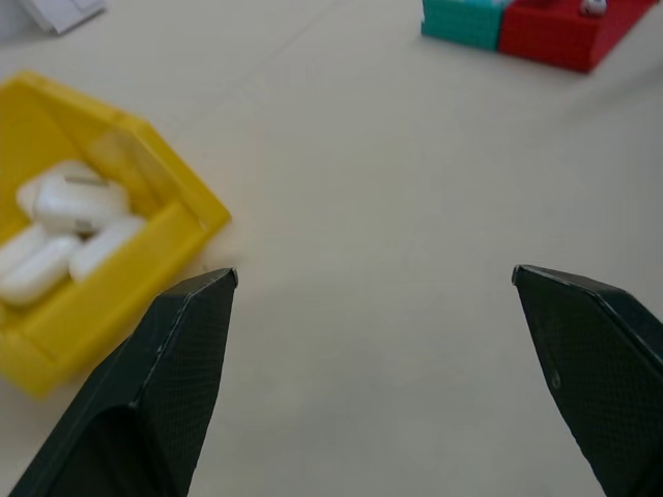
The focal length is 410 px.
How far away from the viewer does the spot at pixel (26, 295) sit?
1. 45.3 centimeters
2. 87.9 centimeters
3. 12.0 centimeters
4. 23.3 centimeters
4.

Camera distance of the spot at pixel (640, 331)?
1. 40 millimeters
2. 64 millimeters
2.

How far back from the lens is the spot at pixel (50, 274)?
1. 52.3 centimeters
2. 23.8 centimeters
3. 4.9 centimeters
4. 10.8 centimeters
2.

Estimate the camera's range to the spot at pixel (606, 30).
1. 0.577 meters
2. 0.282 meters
2.

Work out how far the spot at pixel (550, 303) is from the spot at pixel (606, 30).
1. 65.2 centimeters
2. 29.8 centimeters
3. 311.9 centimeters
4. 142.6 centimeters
2.

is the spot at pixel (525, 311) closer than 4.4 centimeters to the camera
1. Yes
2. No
2.

